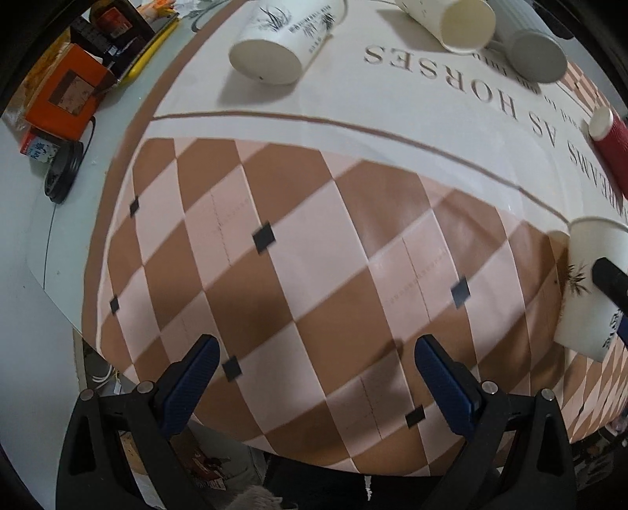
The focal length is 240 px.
(1) Can the camera see the checked cloth right now? Reply YES or NO.
Solution: YES
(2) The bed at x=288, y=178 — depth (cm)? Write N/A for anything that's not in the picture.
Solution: N/A
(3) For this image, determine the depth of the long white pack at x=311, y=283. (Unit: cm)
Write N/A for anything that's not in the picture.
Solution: N/A
(4) Can the camera see the checkered counter right now? Reply YES or NO.
Solution: YES
